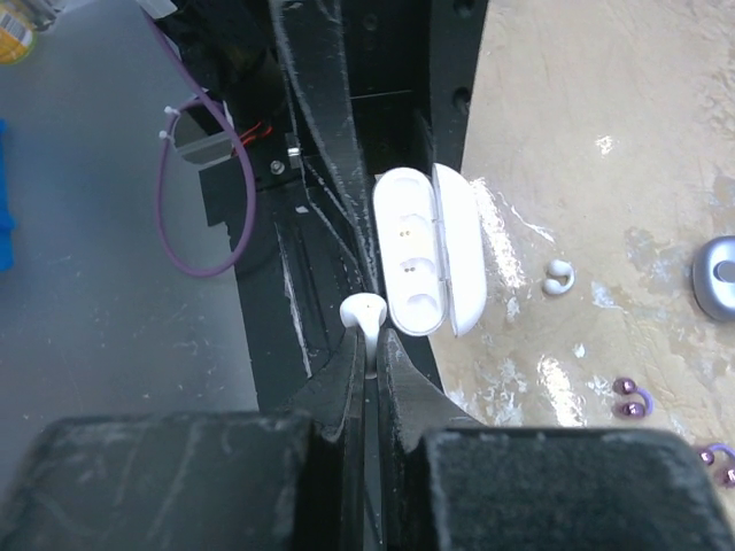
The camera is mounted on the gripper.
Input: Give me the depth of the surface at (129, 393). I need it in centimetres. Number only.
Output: 39.9
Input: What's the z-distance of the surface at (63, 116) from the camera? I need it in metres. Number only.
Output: 0.518
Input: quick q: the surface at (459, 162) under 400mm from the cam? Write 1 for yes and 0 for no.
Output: 1
